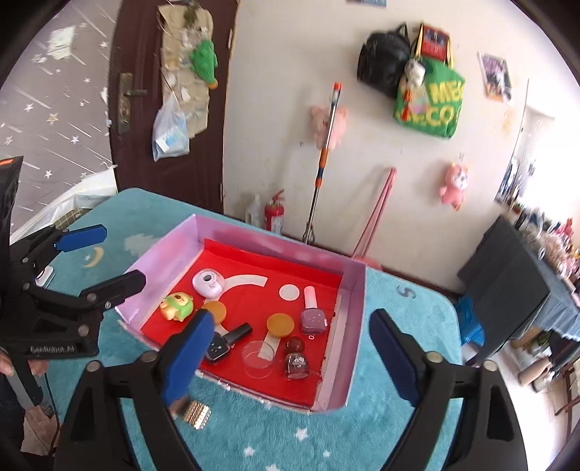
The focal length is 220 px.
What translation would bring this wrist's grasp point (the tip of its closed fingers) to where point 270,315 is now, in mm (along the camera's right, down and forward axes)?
(-30, 57, 188)

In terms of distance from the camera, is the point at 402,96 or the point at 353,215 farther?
the point at 353,215

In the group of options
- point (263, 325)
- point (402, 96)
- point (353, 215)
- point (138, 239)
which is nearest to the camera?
point (263, 325)

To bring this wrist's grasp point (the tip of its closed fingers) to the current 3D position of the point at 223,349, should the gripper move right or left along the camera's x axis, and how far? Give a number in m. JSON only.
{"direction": "left", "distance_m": 0.083}

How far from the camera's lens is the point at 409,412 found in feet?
0.685

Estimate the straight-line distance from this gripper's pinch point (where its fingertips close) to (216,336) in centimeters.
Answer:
17.1

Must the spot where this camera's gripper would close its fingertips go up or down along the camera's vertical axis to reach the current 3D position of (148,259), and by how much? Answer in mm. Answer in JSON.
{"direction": "up", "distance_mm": 25}

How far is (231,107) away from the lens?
1.134 metres

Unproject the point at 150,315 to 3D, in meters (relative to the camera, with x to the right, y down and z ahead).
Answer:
(-0.211, 0.097, 0.276)

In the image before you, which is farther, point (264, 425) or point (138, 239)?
point (138, 239)

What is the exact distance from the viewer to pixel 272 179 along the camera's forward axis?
135.6cm

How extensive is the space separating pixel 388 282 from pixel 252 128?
1.197 meters

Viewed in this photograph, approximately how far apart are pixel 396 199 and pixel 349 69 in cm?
76.9

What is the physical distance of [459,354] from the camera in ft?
0.913

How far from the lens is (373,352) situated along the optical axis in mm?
285

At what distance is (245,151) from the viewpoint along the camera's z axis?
129.5cm

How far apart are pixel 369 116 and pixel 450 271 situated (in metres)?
1.137

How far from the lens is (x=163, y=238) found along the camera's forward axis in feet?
1.026

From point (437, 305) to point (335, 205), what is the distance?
40.18 inches

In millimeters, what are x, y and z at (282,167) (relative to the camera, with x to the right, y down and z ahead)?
(-51, -508, 1286)

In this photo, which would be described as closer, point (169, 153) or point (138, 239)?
point (138, 239)

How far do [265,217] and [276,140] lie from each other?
0.505 m

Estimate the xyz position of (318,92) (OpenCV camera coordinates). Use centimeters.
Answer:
(14.6, -83.5, 94.1)

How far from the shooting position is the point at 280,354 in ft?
0.890

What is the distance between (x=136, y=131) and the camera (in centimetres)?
66.3

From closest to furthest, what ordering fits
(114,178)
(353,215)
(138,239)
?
(138,239) → (114,178) → (353,215)

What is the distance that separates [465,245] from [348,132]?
1011mm
